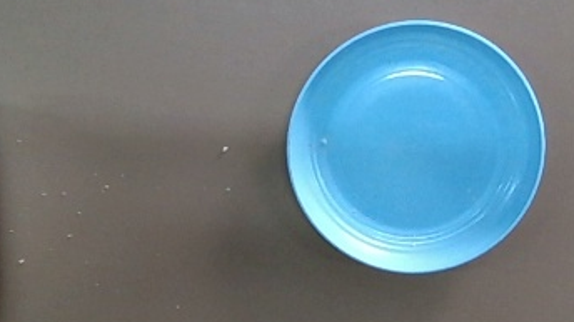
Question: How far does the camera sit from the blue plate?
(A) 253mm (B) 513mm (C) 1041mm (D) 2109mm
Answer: B

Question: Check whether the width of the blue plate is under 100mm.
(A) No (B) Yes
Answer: A

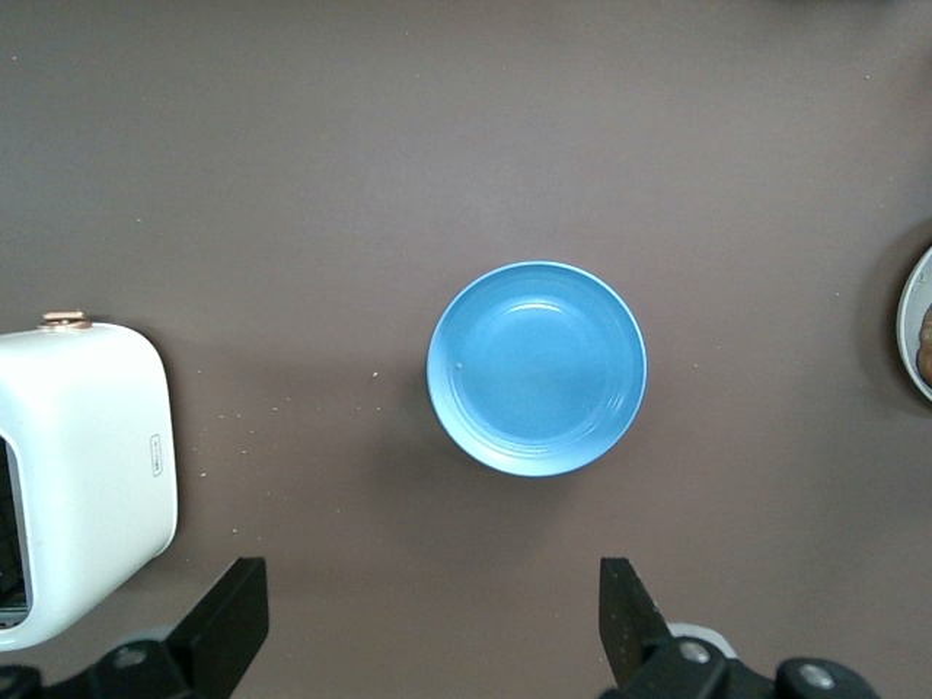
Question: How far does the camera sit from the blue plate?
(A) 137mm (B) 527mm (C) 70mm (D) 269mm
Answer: B

